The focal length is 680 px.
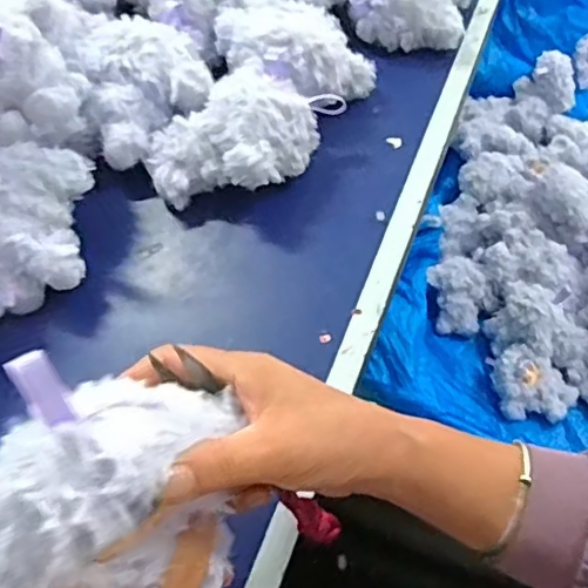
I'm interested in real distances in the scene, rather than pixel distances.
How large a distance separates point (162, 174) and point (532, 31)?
1034mm

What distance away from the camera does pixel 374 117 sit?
602 millimetres

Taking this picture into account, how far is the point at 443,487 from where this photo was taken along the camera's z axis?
0.345m

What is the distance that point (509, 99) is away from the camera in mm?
1252

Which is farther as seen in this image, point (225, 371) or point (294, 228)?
point (294, 228)

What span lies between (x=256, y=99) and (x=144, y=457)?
0.321 m

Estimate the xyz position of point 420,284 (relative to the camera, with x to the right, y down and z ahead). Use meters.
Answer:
(0.205, -0.015, 1.059)

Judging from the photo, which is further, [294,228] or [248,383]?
[294,228]

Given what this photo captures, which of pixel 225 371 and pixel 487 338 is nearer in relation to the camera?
pixel 225 371

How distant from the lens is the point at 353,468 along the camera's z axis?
336mm

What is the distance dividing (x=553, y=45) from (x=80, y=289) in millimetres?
1147

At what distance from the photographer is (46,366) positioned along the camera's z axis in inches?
11.09

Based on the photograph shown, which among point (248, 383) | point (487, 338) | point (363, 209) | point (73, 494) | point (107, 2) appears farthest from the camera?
point (487, 338)

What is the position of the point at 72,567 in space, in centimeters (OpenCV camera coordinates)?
(-8.1, 10.5, 28.2)

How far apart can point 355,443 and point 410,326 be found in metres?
0.684

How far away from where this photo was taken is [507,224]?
1.065m

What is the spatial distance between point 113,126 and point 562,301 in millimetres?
700

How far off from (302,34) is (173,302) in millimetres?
241

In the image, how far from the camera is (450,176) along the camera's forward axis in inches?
47.39

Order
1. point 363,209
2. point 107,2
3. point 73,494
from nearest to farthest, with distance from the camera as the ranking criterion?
point 73,494
point 363,209
point 107,2

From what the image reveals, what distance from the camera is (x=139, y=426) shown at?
297 mm

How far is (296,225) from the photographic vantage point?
0.553 metres

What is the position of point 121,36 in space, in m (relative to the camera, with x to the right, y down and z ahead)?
(-0.129, -0.205, 0.597)
